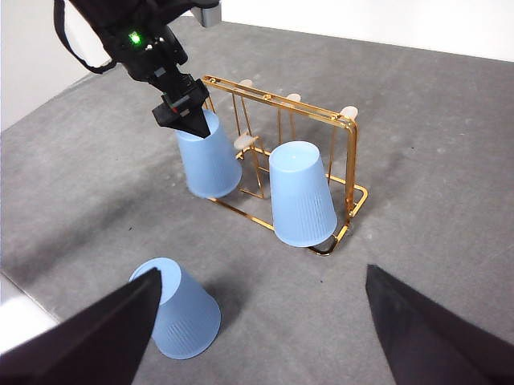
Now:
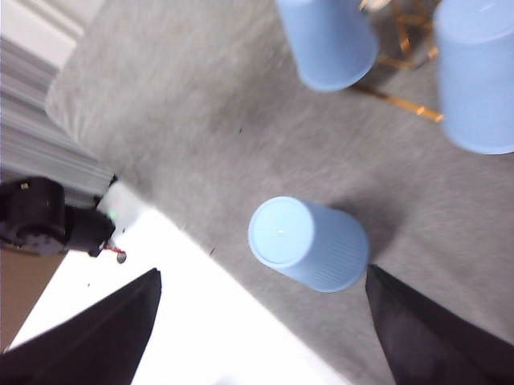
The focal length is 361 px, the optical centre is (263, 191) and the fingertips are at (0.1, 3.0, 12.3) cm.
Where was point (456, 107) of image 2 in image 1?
[278, 213]
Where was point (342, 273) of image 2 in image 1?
[198, 336]
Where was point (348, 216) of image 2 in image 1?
[209, 296]
